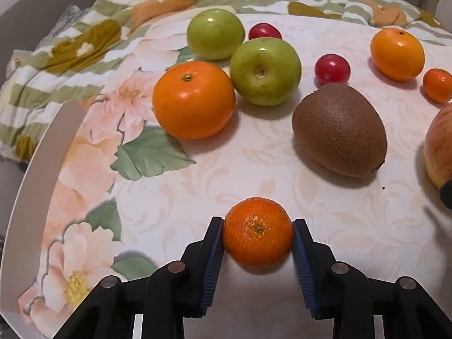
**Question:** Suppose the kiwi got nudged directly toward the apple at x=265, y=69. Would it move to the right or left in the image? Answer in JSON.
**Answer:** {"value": "left"}

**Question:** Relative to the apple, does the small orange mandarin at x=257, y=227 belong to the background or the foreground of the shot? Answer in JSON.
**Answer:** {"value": "the foreground"}

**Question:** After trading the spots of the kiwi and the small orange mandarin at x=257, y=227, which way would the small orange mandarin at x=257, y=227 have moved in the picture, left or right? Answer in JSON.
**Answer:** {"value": "right"}

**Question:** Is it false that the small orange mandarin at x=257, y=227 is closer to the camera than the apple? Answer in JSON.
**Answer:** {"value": "no"}

